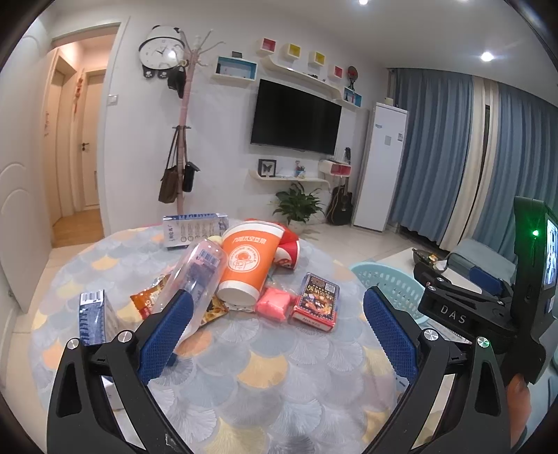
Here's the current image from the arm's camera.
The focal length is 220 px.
Estimate the camera's range to the spot at pixel (356, 261).
=> 6.5 feet
Estimate the camera's range to the spot at pixel (331, 329).
=> 0.8 feet
Estimate the camera's range to the spot at pixel (203, 312).
=> 0.7 feet
Estimate the camera's range to the spot at pixel (368, 166).
=> 8.1 feet
